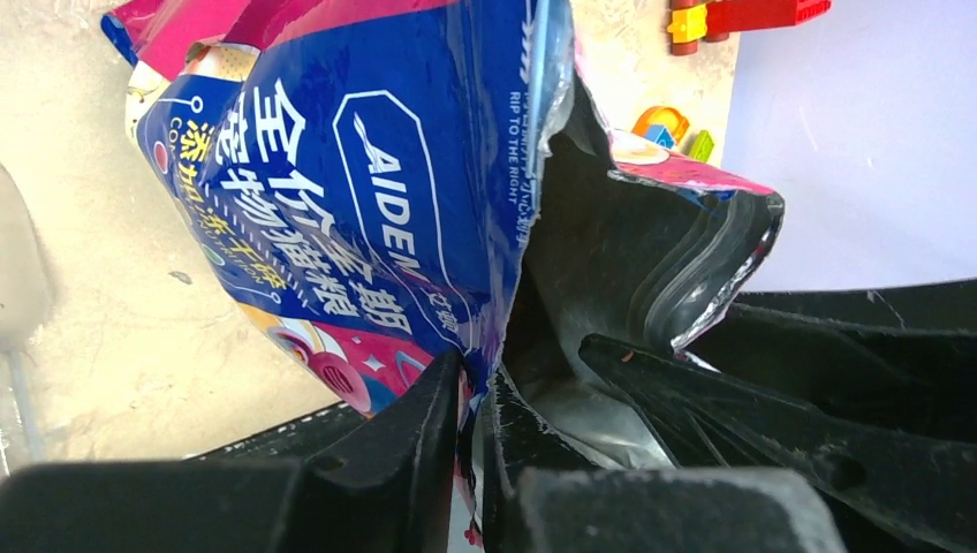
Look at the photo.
Q: how far are the fingertips from the food bag located at 343,126? A rough figure will do.
Answer:
74 mm
